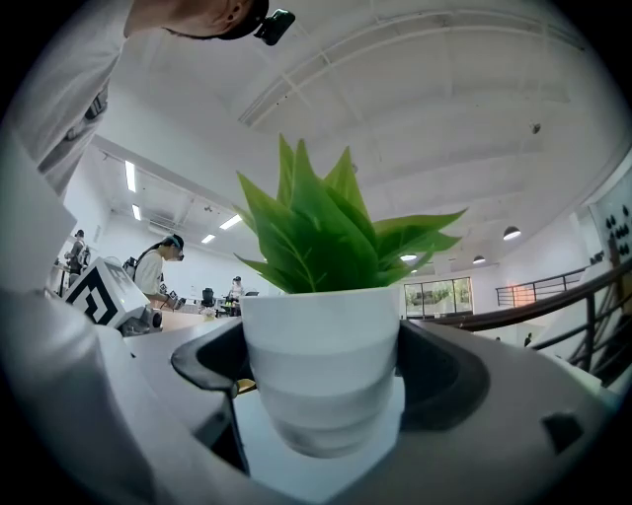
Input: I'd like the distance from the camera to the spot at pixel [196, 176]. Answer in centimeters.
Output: It's roughly 121.7cm from the lens.
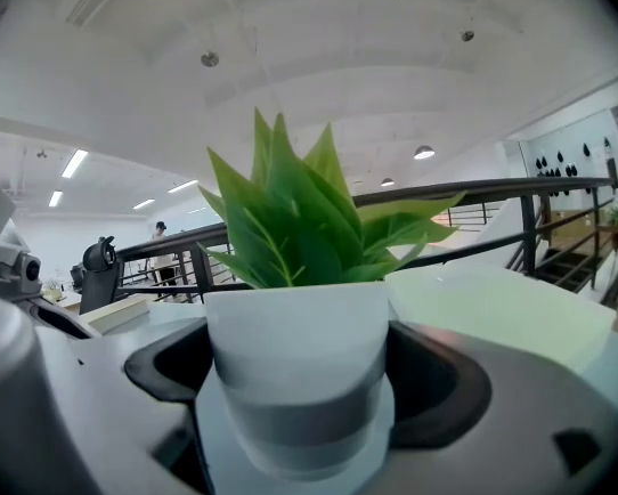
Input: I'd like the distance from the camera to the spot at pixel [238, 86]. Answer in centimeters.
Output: It's roughly 218.0cm from the lens.
